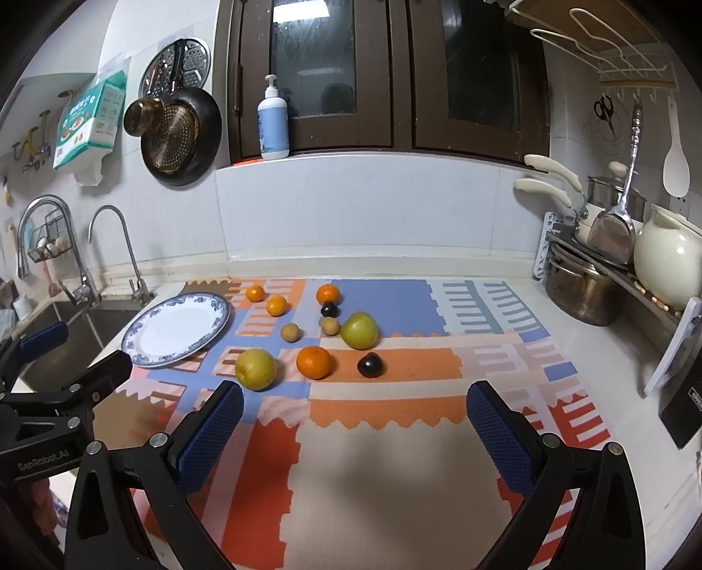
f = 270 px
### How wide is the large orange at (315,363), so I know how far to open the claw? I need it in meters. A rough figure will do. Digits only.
0.04

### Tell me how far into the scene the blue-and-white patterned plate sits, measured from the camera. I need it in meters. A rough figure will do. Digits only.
0.39

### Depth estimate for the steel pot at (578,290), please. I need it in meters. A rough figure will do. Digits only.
0.37

